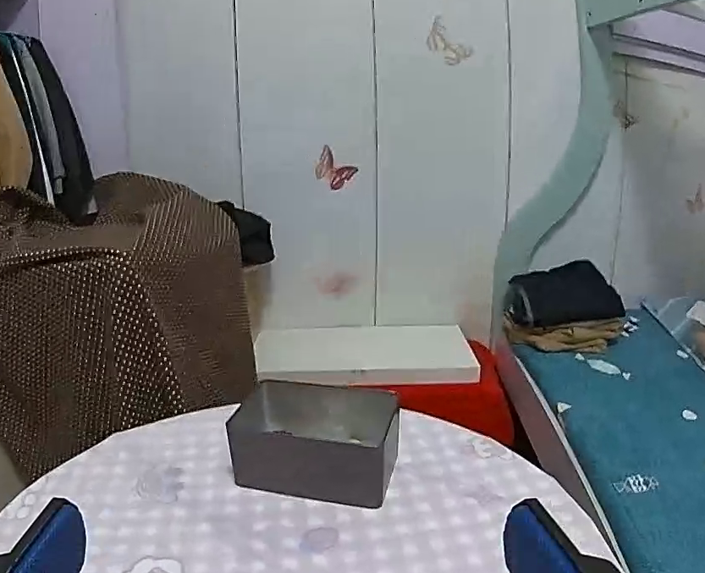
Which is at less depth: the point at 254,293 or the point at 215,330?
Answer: the point at 215,330
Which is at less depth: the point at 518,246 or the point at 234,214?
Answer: the point at 234,214
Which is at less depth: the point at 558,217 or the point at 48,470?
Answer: the point at 48,470
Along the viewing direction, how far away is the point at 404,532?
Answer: 0.40 m
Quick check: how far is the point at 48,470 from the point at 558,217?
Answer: 1.54 m
